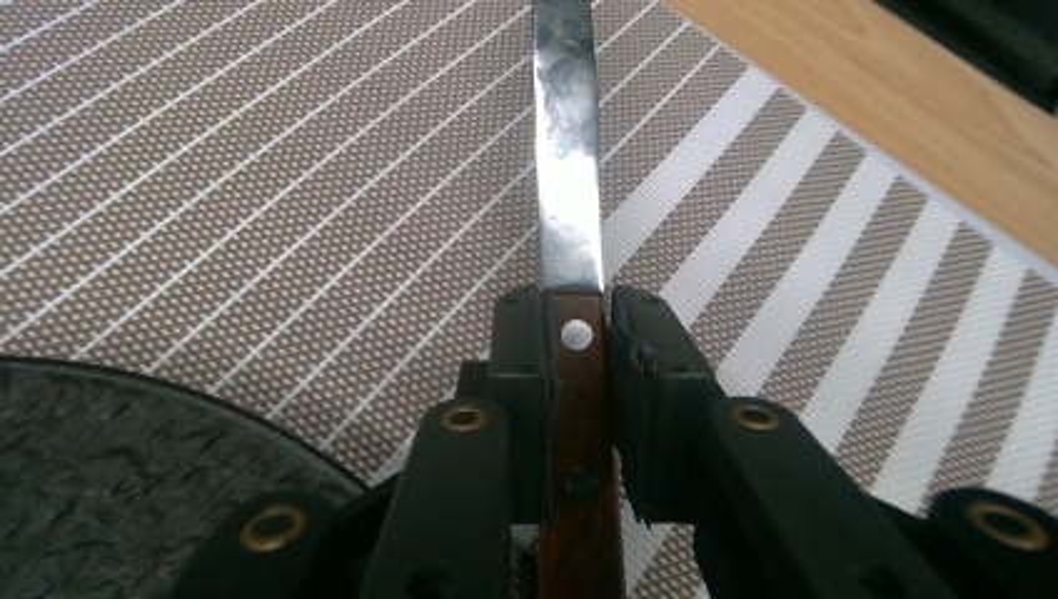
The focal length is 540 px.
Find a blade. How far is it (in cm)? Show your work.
Location: (562, 46)
Edge pixels: (538, 146), (598, 145)
Apparent span = √((598 - 538)² + (146 - 145)²) = 60 px
Physical span ≈ 1.2 cm
Depth = focal length × physical span / apparent span = 540 × 1.2 / 60 = 10.8 cm
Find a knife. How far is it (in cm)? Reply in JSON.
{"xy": [582, 560], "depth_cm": 8.0}
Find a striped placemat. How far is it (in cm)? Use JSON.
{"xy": [270, 208], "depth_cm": 13.1}
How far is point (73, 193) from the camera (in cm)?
12.4
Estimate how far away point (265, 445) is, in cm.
8.6
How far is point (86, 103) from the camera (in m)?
0.13
